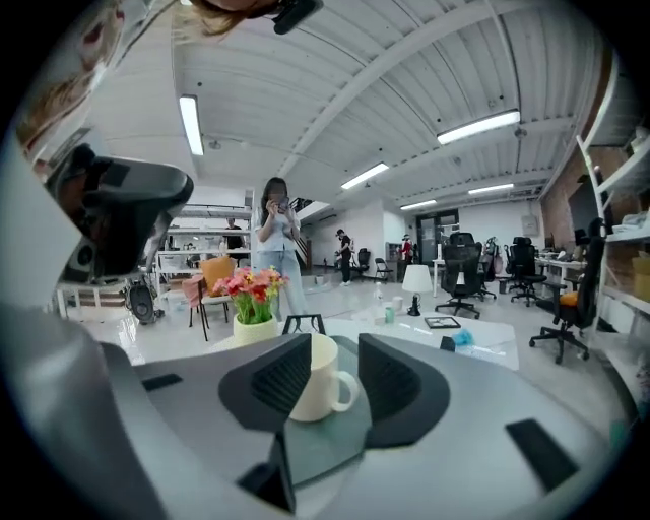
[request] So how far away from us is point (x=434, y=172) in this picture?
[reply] approx. 3.15 m
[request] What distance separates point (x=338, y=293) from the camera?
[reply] approx. 3.82 m
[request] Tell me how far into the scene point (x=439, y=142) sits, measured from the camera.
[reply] approx. 2.07 m
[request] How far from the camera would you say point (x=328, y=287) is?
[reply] approx. 4.35 m
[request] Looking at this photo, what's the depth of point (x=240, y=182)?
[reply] approx. 3.39 m
